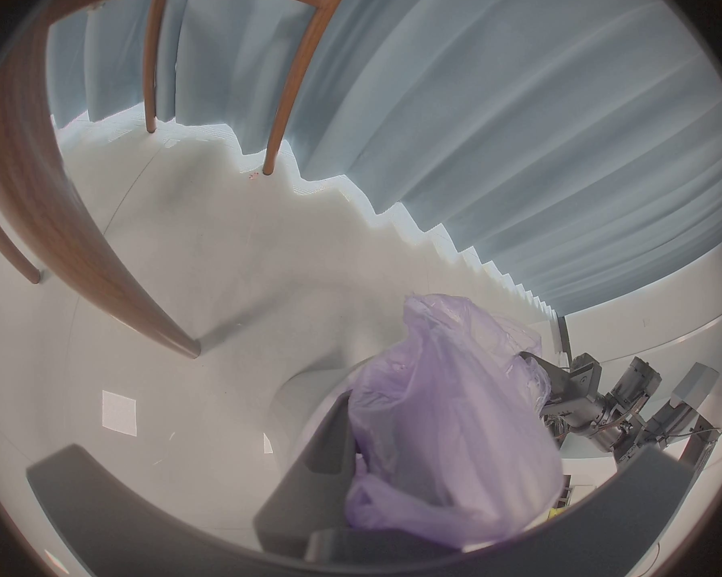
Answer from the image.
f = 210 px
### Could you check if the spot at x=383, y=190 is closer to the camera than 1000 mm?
Yep

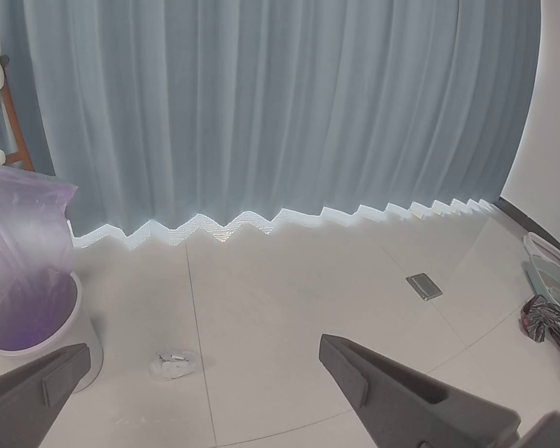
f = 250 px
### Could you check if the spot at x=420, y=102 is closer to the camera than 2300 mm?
Yep

